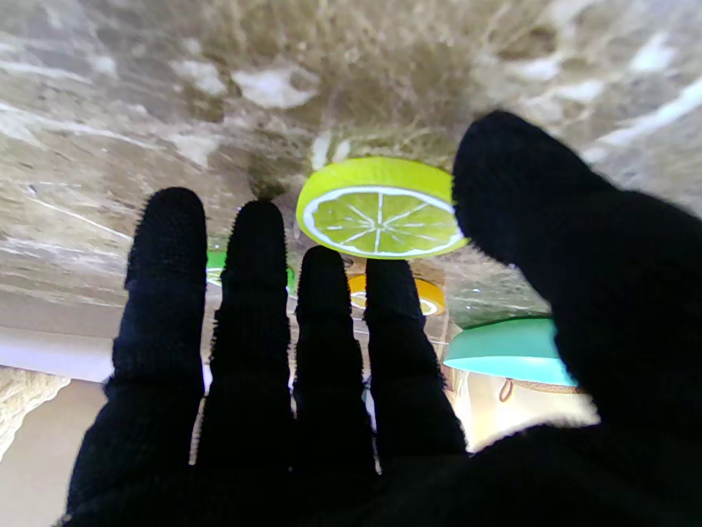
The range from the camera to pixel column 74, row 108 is 9.2 cm.
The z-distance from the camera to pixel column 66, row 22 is 6.9 cm.
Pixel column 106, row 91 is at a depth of 8.5 cm.
